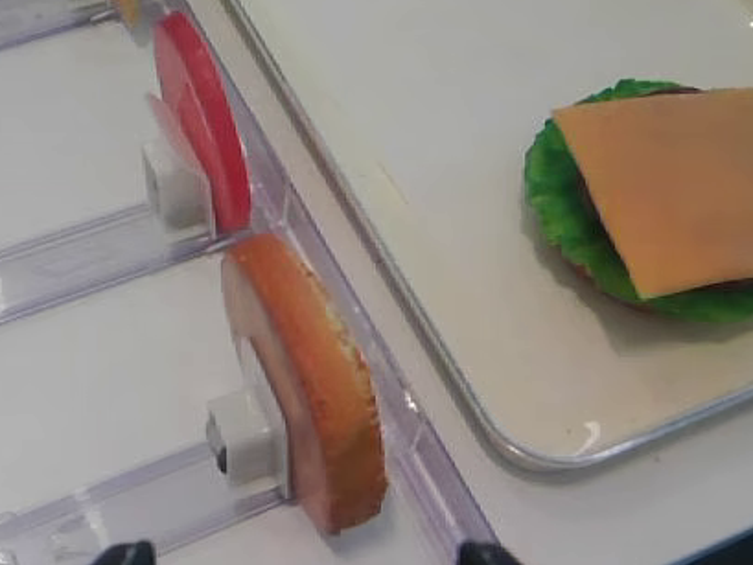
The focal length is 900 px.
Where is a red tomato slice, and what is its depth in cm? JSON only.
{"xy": [188, 74], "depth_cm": 31.2}
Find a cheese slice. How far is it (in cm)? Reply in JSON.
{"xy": [704, 197], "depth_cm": 32.6}
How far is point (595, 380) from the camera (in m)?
0.35
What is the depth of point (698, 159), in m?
0.34
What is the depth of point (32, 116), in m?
0.41
